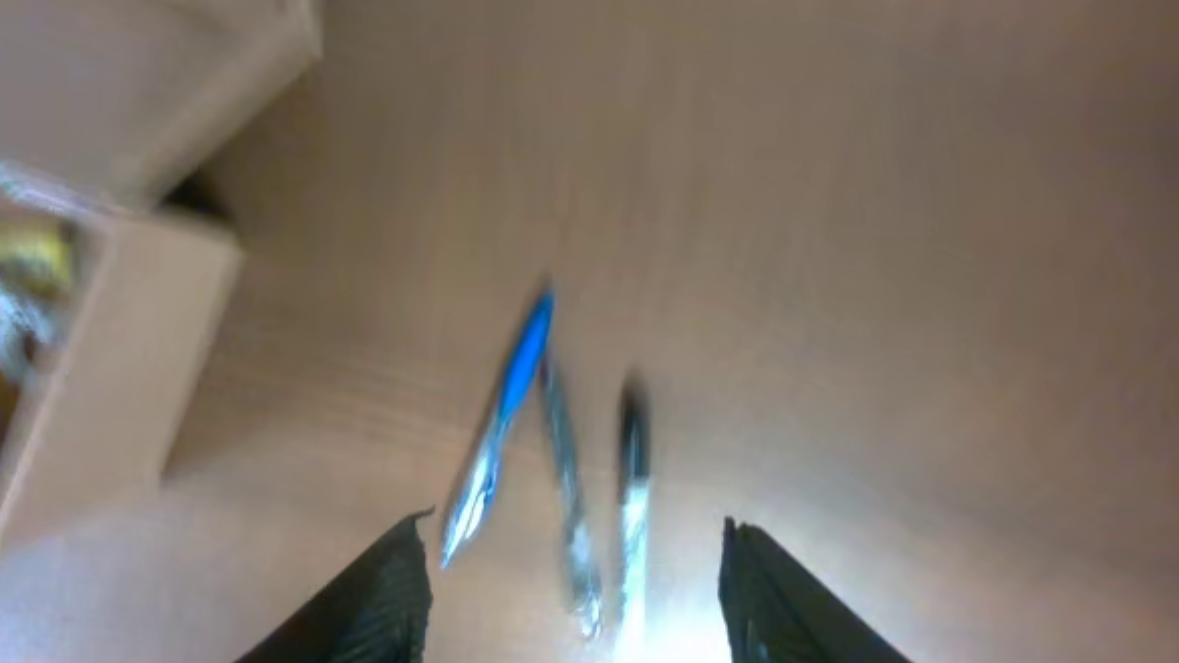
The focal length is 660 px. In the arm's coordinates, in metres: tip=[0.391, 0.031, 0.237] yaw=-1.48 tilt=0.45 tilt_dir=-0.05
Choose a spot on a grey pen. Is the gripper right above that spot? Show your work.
Grey pen: at (577, 547)
Spot straight below the gripper: (548, 394)
Gap right in the image: about 0.016 m
Gap up in the image: about -0.080 m
Image right, in the arm's axes = (cos(yaw), sin(yaw)) = (cos(-1.48), sin(-1.48)) = (0.091, -0.996)
Image up, in the arm's axes = (-sin(yaw), cos(yaw)) = (0.996, 0.091)
Move = gap right * image right + gap up * image up = 0.016 * (0.091, -0.996) + (-0.080) * (0.996, 0.091) = (-0.078, -0.023) m
Goal = tip + move = (0.391, 0.031) + (-0.078, -0.023) = (0.313, 0.008) m
Distance to move = sqrt((-0.078)^2 + (-0.023)^2) = 0.081 m
Lined up (within 0.02 m)? 0.081 >= 0.02, so no
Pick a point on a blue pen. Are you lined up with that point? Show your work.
Blue pen: at (478, 480)
Spot straight below the gripper: (548, 394)
Gap right in the image: about -0.035 m
Gap up in the image: about -0.045 m
Image right, in the arm's axes = (cos(yaw), sin(yaw)) = (cos(-1.48), sin(-1.48)) = (0.091, -0.996)
Image up, in the arm's axes = (-sin(yaw), cos(yaw)) = (0.996, 0.091)
Move = gap right * image right + gap up * image up = -0.035 * (0.091, -0.996) + (-0.045) * (0.996, 0.091) = (-0.048, 0.031) m
Goal = tip + move = (0.391, 0.031) + (-0.048, 0.031) = (0.343, 0.062) m
Distance to move = sqrt((-0.048)^2 + 0.031^2) = 0.057 m
Lined up (within 0.02 m)? 0.057 >= 0.02, so no
